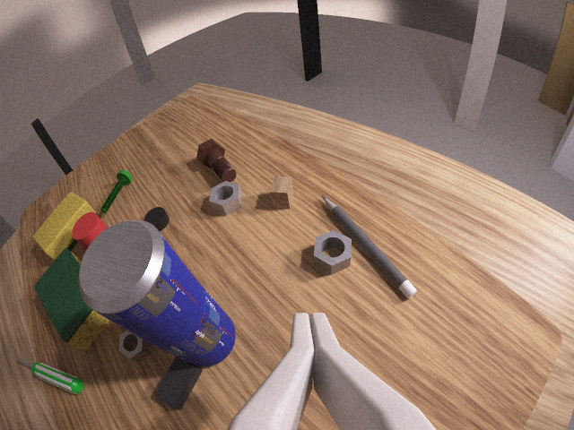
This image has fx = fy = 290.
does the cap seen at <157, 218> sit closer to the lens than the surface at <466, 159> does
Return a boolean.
True
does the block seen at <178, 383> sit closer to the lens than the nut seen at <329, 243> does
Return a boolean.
True
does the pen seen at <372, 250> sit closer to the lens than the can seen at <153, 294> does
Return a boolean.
False
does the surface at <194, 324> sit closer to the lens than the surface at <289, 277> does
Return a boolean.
True
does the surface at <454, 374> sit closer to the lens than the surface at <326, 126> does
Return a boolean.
True
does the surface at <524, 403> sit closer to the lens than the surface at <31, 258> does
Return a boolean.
True
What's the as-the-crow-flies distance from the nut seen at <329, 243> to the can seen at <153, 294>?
17.5cm.
